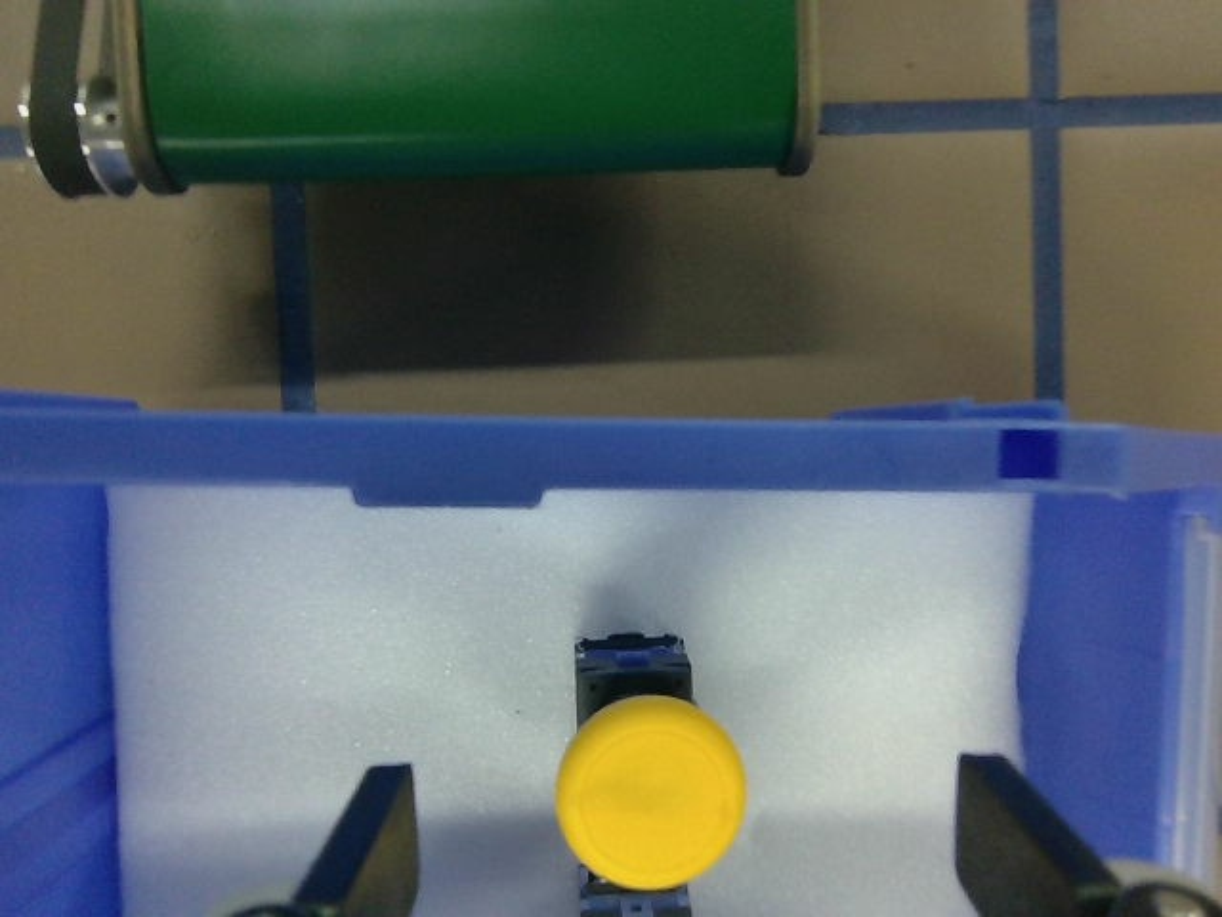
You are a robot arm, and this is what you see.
Query: Which way, right or left in the camera's view, would the yellow button seen at [652, 784] move if kicked on the side turned toward the white foam seen at [312, 639]?
a) left b) right
Result: b
Query: To avoid crossing, the arm entering from the image's left edge should take which object, the yellow button seen at [652, 784] or the white foam seen at [312, 639]?
a) the yellow button b) the white foam
Result: b
